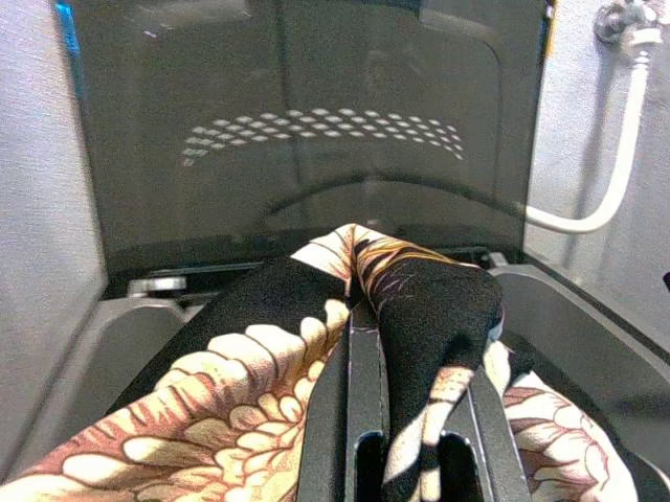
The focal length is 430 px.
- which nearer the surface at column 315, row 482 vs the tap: surface at column 315, row 482
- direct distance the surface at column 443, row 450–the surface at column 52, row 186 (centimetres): 59
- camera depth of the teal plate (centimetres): Teal plate not visible.
